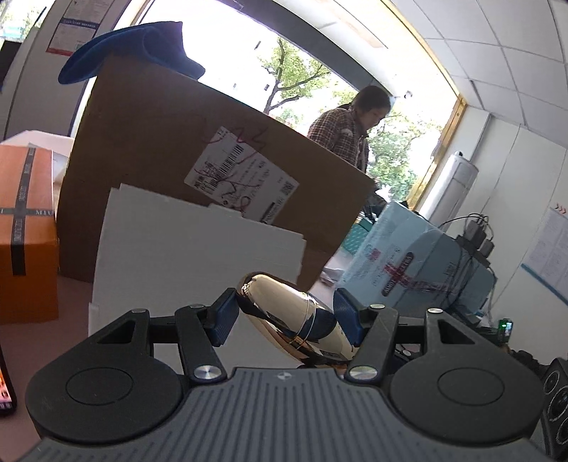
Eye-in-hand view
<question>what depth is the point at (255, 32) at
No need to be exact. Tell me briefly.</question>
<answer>It's 282 cm away.</answer>
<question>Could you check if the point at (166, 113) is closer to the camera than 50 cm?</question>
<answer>yes</answer>
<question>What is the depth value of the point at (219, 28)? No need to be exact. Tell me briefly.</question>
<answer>About 262 cm from the camera.</answer>
